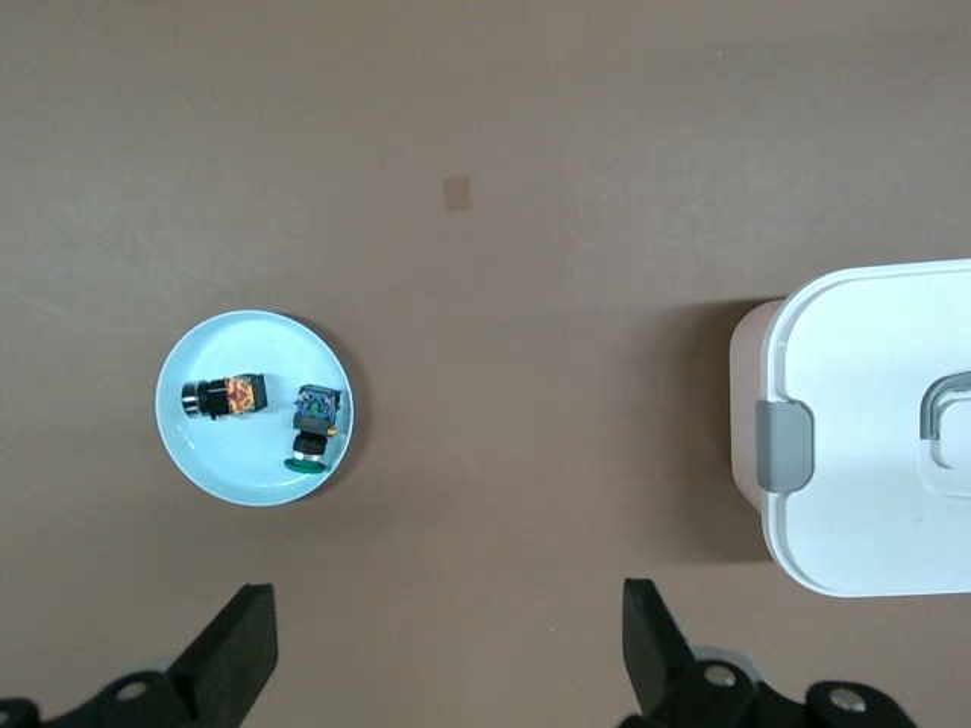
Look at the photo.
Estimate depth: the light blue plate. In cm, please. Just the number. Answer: 57
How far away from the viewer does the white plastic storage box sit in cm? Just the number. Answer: 40
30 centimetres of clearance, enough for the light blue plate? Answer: Yes
